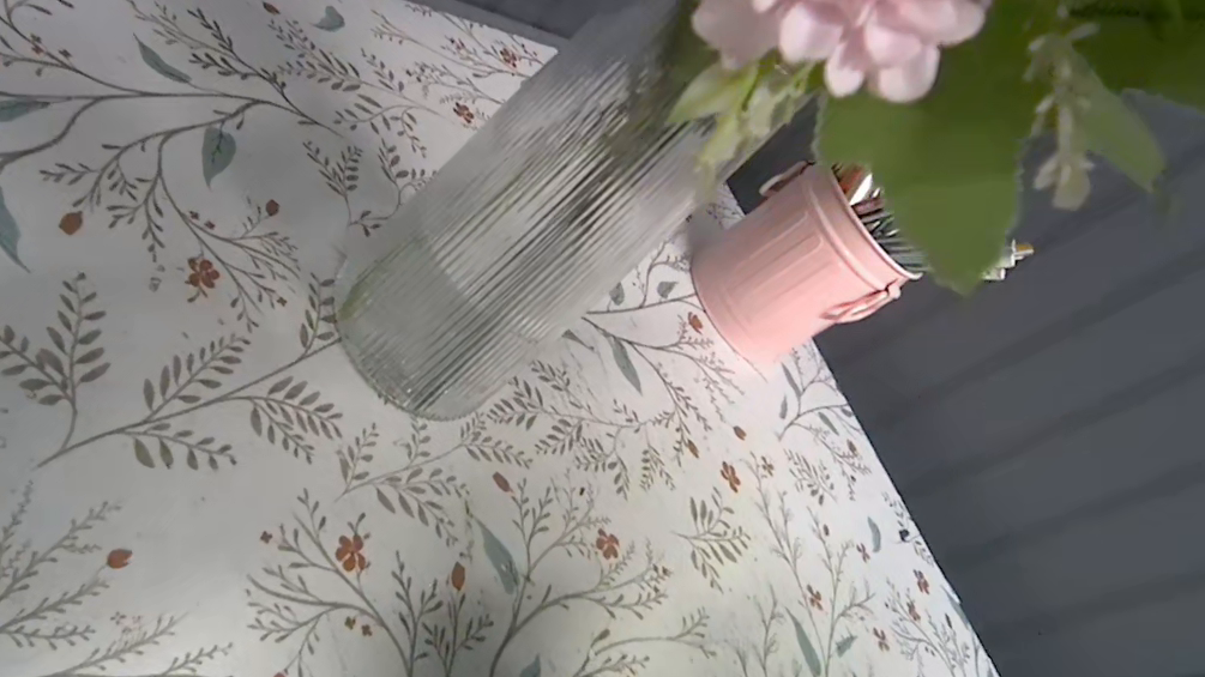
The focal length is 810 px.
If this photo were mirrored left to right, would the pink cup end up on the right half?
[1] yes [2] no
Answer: [2]
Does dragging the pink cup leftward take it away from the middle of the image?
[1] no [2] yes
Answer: [1]
